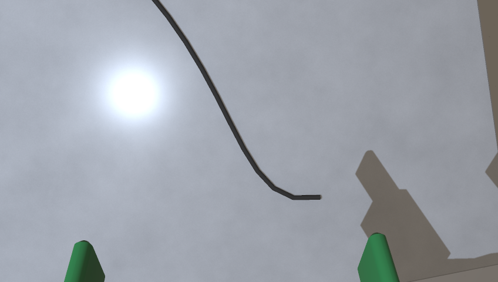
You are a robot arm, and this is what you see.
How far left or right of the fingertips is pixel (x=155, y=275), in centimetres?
For pixel (x=155, y=275): 7.7 centimetres left.
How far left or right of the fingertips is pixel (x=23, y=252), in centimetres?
For pixel (x=23, y=252): 19.7 centimetres left.
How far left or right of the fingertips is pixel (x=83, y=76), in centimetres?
For pixel (x=83, y=76): 13.0 centimetres left.
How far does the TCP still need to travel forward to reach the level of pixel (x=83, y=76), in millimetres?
259 millimetres more.
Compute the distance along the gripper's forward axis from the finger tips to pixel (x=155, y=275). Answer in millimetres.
Looks like 145 millimetres.
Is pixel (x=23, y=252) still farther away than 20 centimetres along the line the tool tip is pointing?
no
